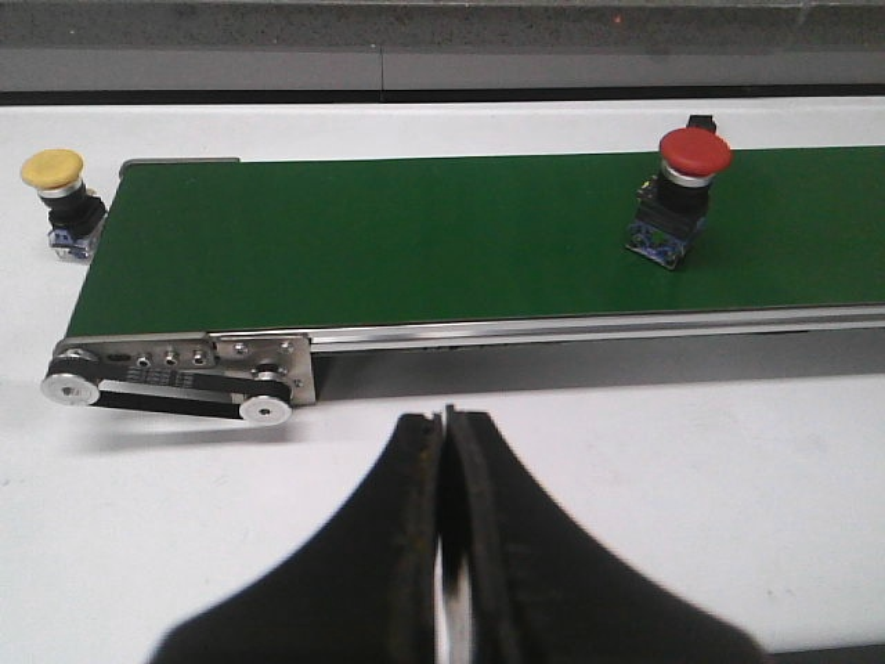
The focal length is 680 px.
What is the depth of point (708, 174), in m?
0.369
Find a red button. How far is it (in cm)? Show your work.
Position in the image: (696, 152)
Opposite edges: (661, 152), (730, 152)
Apparent size = 730 - 661 = 69 px
Real size ≈ 3.7 cm
Depth = focal length × real size / apparent size = 680 × 3.7 / 69 = 36.5 cm
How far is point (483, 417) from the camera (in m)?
0.118
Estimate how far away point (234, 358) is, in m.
0.375
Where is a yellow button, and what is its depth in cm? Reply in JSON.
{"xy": [50, 169], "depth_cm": 44.7}
